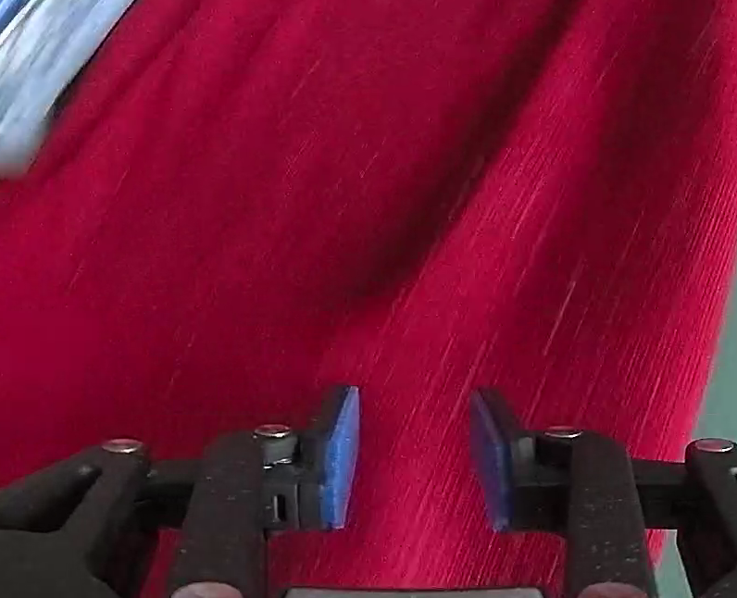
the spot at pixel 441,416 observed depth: 6.8 in
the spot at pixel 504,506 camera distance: 3.8 in
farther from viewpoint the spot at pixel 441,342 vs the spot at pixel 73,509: The spot at pixel 441,342
